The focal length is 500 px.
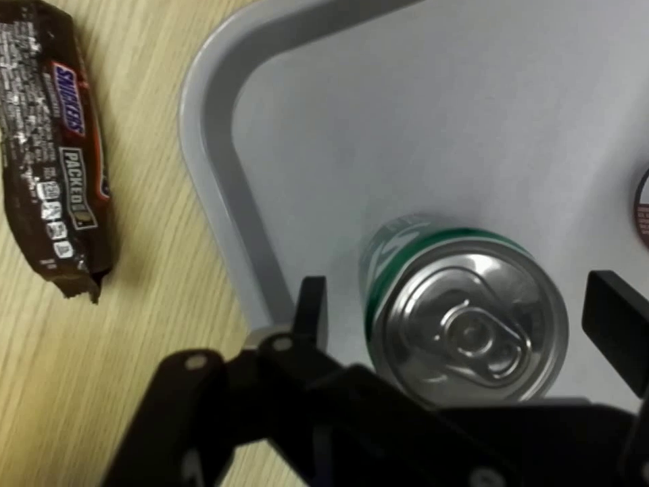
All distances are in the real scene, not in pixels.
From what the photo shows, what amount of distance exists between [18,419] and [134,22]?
199 millimetres

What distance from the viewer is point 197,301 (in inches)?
9.71

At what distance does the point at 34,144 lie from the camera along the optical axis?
0.214m

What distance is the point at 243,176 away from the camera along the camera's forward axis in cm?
23.8

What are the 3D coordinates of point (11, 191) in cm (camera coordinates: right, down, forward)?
(-12.9, -2.2, 21.7)

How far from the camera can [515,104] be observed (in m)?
0.230

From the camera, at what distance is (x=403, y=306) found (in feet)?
0.519

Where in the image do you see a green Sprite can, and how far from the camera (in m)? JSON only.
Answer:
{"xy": [468, 331], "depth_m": 0.156}

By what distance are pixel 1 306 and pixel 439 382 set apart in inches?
8.46

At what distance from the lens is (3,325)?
25.3 cm

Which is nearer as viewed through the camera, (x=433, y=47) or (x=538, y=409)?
(x=538, y=409)

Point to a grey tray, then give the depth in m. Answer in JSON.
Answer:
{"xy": [346, 149], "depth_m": 0.237}

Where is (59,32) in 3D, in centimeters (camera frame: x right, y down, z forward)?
(-11.3, -9.0, 22.2)

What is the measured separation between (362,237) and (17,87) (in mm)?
158

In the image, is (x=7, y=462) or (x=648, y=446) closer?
(x=648, y=446)

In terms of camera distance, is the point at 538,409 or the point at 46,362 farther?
the point at 46,362

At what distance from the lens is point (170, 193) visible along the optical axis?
24.4 centimetres

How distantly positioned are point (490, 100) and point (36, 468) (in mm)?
286

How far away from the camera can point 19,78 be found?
21.2 cm
